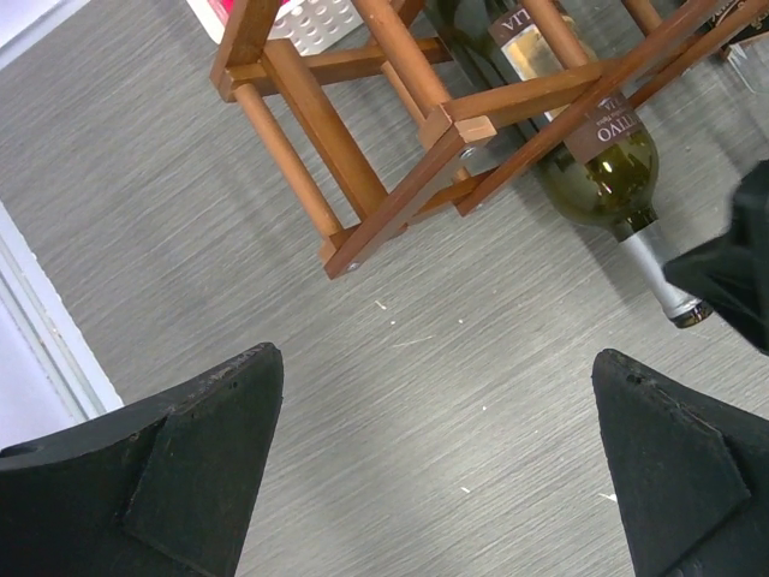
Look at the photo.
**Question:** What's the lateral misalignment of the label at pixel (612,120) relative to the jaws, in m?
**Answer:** right: 0.101 metres

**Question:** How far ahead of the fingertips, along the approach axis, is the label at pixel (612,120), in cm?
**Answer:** 18.9 centimetres

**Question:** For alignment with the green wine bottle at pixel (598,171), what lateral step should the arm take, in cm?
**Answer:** right: 9.4 centimetres

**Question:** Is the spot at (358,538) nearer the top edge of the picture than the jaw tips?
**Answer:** no

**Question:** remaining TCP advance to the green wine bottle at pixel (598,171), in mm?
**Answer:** 171 millimetres

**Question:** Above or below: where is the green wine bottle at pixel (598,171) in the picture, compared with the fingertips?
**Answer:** above

